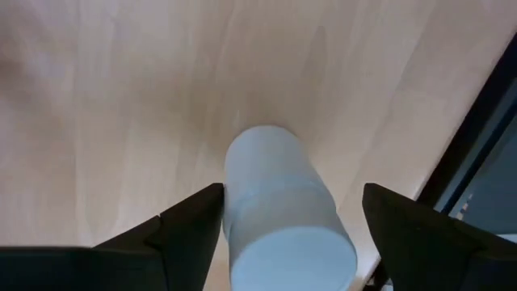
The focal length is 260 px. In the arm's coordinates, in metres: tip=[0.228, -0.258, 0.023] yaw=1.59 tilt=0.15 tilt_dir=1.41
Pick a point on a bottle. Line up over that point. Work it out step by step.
Bottle: pixel (279, 203)
Spot straight below the gripper: (284, 193)
Error right in the image ≈ -0.009 m
Error up in the image ≈ 0.013 m, after correcting for the viewing angle (in raw pixels, the point is below the landing spot)
Image right, in the arm's axes = (cos(yaw), sin(yaw)) = (cos(1.59), sin(1.59)) = (-0.019, 1.000)
Image up, in the arm's axes = (-sin(yaw), cos(yaw)) = (-1.000, -0.019)
Move = error right * image right + error up * image up = -0.009 * (-0.019, 1.000) + 0.013 * (-1.000, -0.019) = (-0.013, -0.009) m
New position = tip + move = (0.228, -0.258) + (-0.013, -0.009) = (0.215, -0.267) m
Length of the move = sqrt((-0.013)^2 + (-0.009)^2) = 0.016 m
Lined up before the move (within 0.02 m)? 0.016 < 0.02, so yes
